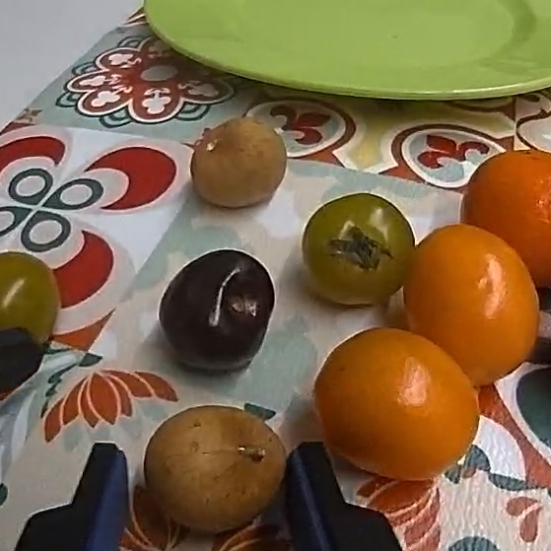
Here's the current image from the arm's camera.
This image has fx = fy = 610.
The green plate at x=376, y=7 doesn't move. Which way, right or left, does the brown round fruit at x=216, y=470 need to travel in the image to reach it?
right
In this image, would the green plate at x=376, y=7 be right or left of the dark plum?
right
Would a robot that picked up the brown round fruit at x=216, y=470 and carried it to the green plate at x=376, y=7 need to move it farther from the camera or closer to the camera?
farther
To be placed on the dark plum, does the brown round fruit at x=216, y=470 have to go down or up in the frame?
up
Answer down or up: on screen, which way is the dark plum from the green plate at x=376, y=7?
down
Considering only width, is the dark plum too wide to pass between fingers opened to 40 millimeters?
no
The green plate at x=376, y=7 is staying where it is; to get the dark plum there, must it go farther from the camera or closer to it?
farther
